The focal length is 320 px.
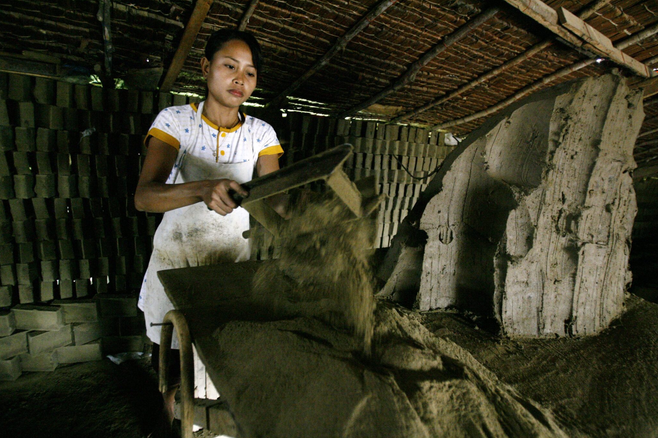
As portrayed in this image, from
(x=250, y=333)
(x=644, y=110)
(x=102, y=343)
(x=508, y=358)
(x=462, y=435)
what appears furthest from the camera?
(x=644, y=110)

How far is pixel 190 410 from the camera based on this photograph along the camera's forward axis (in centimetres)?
105

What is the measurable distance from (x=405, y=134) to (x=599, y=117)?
111 inches

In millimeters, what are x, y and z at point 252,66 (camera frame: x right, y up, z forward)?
(-398, 792, 1663)

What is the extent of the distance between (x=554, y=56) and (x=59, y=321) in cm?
489

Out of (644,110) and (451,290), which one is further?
(644,110)

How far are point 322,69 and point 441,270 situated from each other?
2083 millimetres

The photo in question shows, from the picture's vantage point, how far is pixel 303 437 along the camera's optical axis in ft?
2.38

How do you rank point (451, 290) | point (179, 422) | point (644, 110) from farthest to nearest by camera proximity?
point (644, 110)
point (179, 422)
point (451, 290)

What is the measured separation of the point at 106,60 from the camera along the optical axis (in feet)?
7.73

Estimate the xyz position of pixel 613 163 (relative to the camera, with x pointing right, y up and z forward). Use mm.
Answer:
(1385, 269, 1563)

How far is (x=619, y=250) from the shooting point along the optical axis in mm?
1662

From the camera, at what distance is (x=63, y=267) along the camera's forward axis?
8.84ft

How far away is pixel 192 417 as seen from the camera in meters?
1.08

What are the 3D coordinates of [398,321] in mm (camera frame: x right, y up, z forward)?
(272, -402, 1252)

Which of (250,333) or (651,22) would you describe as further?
(651,22)

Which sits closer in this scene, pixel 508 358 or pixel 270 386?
pixel 270 386

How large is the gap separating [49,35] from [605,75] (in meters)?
3.26

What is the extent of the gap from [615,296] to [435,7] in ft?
6.86

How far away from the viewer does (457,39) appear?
251 centimetres

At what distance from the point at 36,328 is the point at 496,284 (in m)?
3.53

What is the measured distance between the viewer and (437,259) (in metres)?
1.62

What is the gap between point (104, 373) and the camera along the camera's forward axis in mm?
2835
